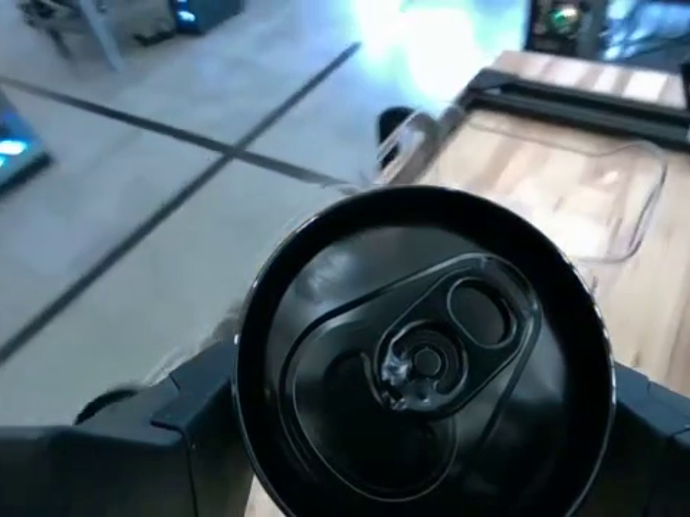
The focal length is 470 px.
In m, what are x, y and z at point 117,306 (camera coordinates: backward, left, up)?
(-1.634, 0.798, -0.169)

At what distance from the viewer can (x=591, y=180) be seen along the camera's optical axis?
0.561 metres

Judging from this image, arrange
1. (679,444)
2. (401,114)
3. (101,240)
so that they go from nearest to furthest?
(679,444) → (401,114) → (101,240)

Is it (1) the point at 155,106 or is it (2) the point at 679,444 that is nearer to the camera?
(2) the point at 679,444

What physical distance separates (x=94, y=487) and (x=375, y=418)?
0.147 feet

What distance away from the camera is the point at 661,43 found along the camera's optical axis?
2.111 m

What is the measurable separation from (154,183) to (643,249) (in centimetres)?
202.8

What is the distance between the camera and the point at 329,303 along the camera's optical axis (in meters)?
0.081

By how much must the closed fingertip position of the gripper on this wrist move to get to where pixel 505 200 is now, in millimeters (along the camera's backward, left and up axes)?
(-450, -182, 90)

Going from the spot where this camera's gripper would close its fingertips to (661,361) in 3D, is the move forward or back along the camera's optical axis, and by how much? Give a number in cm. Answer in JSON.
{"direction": "forward", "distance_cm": 29.1}

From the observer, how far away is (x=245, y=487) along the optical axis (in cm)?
7.9

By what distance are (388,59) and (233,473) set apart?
278.4 cm

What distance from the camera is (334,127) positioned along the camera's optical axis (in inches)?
87.06

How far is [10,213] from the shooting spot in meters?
2.101

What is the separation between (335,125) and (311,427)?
2245mm

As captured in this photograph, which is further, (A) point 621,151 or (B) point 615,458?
(A) point 621,151

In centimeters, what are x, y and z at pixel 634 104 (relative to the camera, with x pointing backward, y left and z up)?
(-62.1, -39.3, 21.0)

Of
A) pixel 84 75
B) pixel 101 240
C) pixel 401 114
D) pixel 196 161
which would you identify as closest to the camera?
pixel 401 114

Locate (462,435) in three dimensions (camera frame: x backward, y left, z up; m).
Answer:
(-0.074, -0.019, -0.028)

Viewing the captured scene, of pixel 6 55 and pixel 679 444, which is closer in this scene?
pixel 679 444

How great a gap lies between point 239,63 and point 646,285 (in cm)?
280.7

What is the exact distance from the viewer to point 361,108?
2289 millimetres

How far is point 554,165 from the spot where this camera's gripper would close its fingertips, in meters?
0.559

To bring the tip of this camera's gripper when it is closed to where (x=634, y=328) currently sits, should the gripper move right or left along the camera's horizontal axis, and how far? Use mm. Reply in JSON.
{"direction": "right", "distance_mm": 257}

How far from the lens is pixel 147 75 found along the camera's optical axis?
287.5 centimetres

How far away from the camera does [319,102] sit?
2374 mm

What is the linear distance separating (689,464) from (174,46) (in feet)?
11.806
